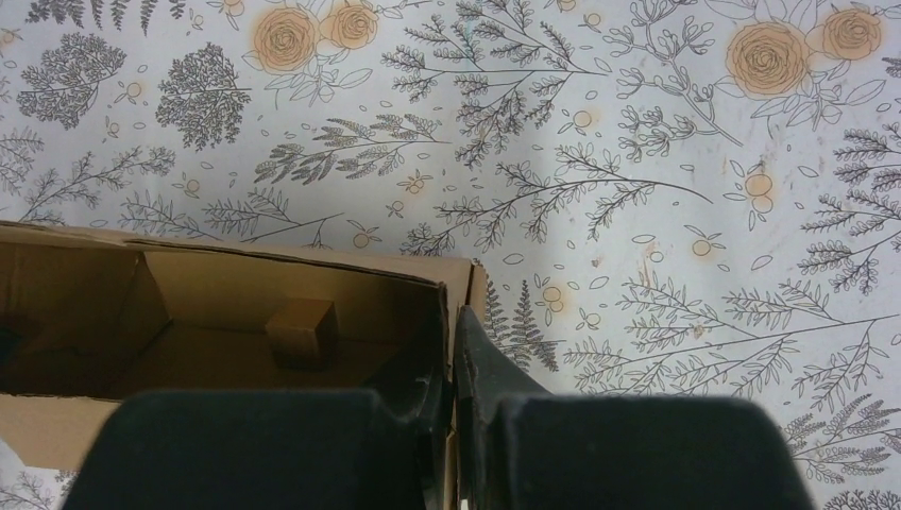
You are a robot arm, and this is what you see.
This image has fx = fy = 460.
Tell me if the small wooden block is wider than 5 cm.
No.
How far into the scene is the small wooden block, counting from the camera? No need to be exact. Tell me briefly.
I'd estimate 21 cm.
